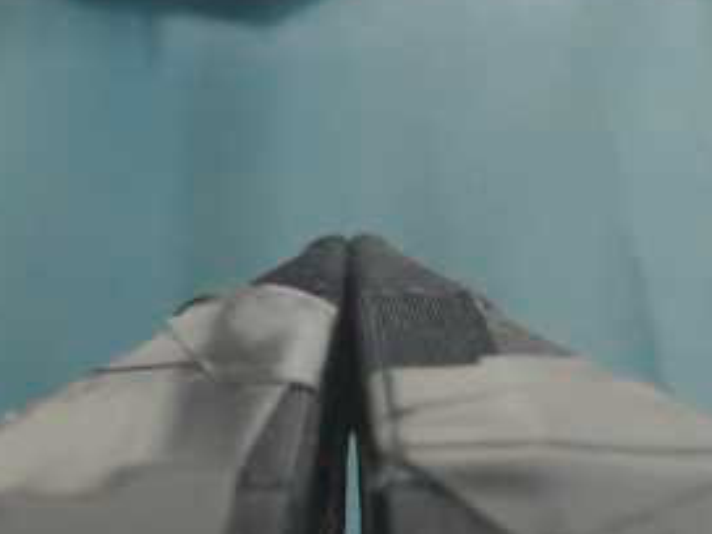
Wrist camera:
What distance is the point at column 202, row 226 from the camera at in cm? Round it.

61 cm.

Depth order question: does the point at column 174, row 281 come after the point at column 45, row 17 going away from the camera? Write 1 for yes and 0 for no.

0

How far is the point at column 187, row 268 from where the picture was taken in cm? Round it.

59 cm.

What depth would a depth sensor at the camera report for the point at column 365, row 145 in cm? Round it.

65 cm.

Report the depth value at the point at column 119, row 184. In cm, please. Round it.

62 cm.

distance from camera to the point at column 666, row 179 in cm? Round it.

66 cm.

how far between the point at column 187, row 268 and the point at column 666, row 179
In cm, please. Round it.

20 cm.

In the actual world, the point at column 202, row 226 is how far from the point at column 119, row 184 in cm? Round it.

4 cm.

